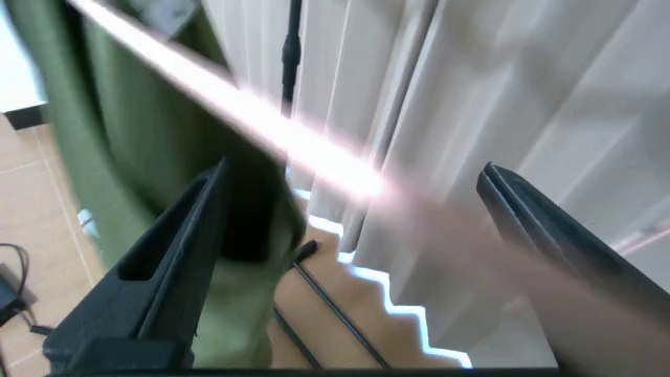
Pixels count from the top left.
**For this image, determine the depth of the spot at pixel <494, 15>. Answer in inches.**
19.3 in

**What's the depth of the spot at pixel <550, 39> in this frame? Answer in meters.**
0.461 m

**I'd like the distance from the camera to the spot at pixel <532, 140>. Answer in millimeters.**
557 mm

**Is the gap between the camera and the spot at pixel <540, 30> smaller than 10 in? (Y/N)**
N

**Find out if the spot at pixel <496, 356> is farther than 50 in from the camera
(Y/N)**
N

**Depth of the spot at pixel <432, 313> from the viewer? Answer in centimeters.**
101.5 cm

